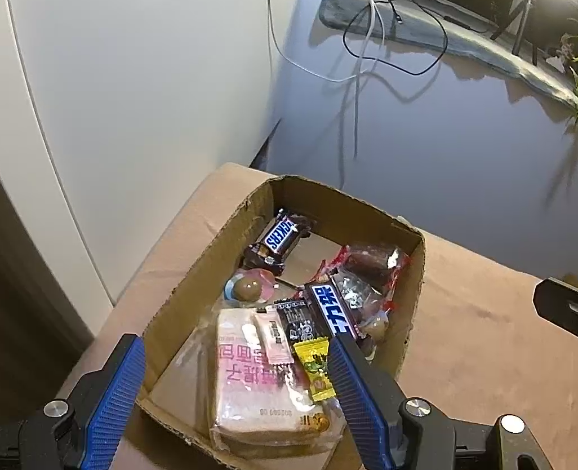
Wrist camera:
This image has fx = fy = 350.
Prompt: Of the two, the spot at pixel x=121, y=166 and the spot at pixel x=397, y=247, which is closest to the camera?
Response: the spot at pixel x=121, y=166

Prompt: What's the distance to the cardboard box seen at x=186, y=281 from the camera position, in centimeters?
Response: about 25.2 cm

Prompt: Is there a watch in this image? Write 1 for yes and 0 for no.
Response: 0

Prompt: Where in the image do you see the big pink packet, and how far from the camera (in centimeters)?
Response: x=259, y=382, 22.3 cm

